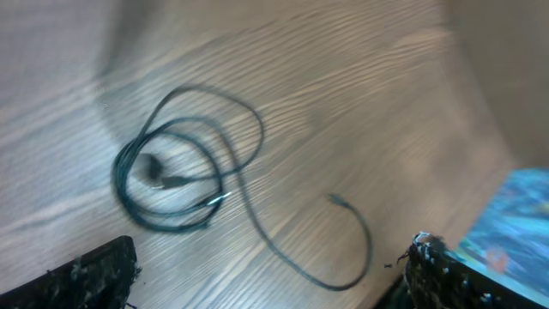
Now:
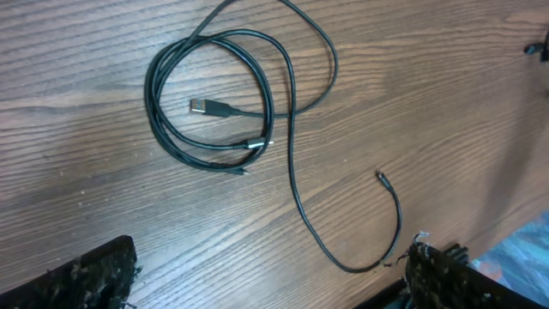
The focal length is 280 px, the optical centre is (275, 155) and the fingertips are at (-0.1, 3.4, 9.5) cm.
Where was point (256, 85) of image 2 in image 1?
[201, 156]
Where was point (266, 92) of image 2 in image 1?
[211, 158]
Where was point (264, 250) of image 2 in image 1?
[250, 291]
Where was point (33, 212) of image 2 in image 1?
out of view
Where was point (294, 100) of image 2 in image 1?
[237, 158]
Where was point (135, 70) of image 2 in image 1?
[102, 173]
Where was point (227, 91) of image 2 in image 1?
[180, 167]
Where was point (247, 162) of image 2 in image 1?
[211, 218]
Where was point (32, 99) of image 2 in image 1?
[24, 219]
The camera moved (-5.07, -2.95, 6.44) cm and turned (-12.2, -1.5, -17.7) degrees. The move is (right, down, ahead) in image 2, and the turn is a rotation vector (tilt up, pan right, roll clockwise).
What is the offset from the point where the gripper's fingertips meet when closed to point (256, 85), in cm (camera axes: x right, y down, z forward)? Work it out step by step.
In image 1: (201, 156)
Lens distortion: small
Without the rotation = (201, 156) rotated by (12.2, 1.5, 17.7) degrees = (219, 74)
Shift in x = 219 - 256 = -37 px
Pixels from centre = 219 - 275 = -56 px
Depth = (focal length * move right - pixels from centre * move ahead) / shift = (280 * (-5.07) - (-56) * 6.44) / (-37) = (-1419.6 - (-360.64)) / (-37) = -1058.96 / (-37) = 28.6 cm
Right of the camera = (x - centre x) * depth / focal length = (256 - 275) * 28.6 / 280 = -1.9 cm
Down from the camera = (y - centre y) * depth / focal length = (85 - 155) * 28.6 / 280 = -7.2 cm
From the fingertips = (right, down, depth) - fingertips = (-1.9, -7.2, 28.6) - (-0.1, 3.4, 9.5) = (-1.8, -10.6, 19.1) cm
If I closed now, would that point be between the fingertips? no
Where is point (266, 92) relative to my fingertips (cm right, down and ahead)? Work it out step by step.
In image 1: (211, 158)
Lens distortion: small
Without the rotation = (211, 158) rotated by (12.2, 1.5, 17.7) degrees = (228, 80)
Shift in x = 228 - 266 = -38 px
Pixels from centre = 228 - 275 = -47 px
Depth = (focal length * move right - pixels from centre * move ahead) / shift = (280 * (-5.07) - (-47) * 6.44) / (-38) = (-1419.6 - (-302.68)) / (-38) = -1116.92 / (-38) = 29.4 cm
Right of the camera = (x - centre x) * depth / focal length = (266 - 275) * 29.4 / 280 = -0.9 cm
Down from the camera = (y - centre y) * depth / focal length = (92 - 155) * 29.4 / 280 = -6.6 cm
From the fingertips = (right, down, depth) - fingertips = (-0.9, -6.6, 29.4) - (-0.1, 3.4, 9.5) = (-0.8, -10.0, 19.9) cm
If I closed now, would that point be between the fingertips? no
